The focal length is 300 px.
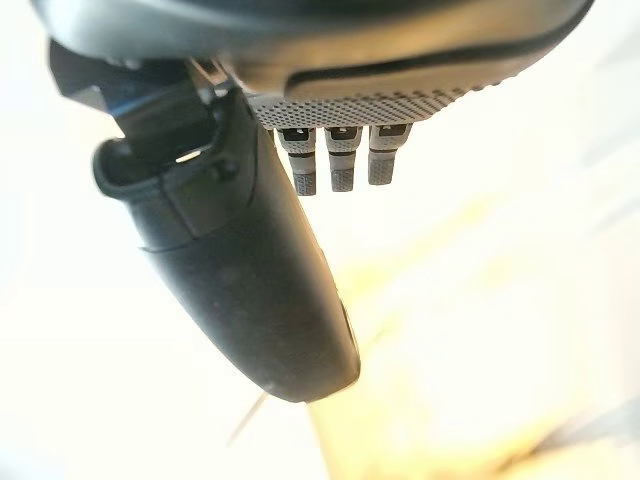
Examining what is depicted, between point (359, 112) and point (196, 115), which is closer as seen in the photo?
point (196, 115)

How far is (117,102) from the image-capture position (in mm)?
46

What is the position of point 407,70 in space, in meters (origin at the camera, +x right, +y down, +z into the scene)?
(0.015, -0.030, 0.051)

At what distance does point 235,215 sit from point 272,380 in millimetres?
48

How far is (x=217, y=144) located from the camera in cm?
4.9

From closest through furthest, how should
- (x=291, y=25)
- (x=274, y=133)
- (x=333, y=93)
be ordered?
(x=291, y=25) < (x=333, y=93) < (x=274, y=133)

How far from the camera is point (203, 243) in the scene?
0.054m

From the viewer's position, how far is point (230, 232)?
5.4cm

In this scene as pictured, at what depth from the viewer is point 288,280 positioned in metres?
0.064

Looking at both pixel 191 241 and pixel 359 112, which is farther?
pixel 359 112

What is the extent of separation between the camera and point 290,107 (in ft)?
0.226

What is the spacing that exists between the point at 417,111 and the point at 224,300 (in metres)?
0.063

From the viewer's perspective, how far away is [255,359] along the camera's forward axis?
73mm

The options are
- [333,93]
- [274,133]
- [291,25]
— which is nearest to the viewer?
[291,25]

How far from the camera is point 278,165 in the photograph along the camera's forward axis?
60 mm

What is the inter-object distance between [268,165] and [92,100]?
0.029 metres

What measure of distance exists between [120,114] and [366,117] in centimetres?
5.5

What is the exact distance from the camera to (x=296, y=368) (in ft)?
0.257

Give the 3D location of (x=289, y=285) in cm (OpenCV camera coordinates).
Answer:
(-0.6, 0.8, 6.5)

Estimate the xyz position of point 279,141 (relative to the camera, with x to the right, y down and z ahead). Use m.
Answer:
(-0.018, -0.048, 0.134)

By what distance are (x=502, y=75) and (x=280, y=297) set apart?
0.193 ft

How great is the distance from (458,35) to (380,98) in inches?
0.90
